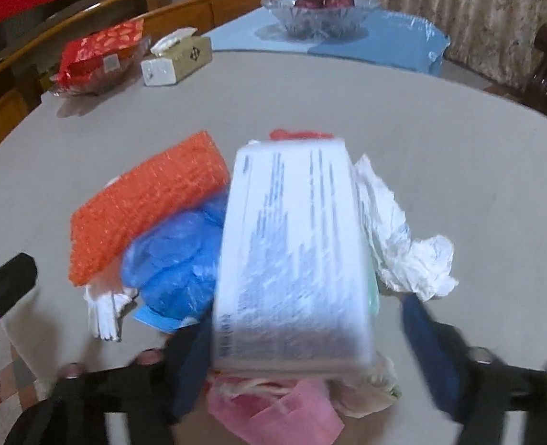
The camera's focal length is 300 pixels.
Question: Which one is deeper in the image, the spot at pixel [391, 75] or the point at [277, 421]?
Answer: The spot at pixel [391, 75].

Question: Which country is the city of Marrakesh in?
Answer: Morocco

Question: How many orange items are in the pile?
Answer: Just one.

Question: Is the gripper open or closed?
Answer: The gripper looks open, with its dark fingers apart.

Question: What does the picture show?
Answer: A pale, box-like object sits in front of a pile of crumpled orange, blue, white and pink items on a grey table, with blurry dark gripper fingers at the bottom.

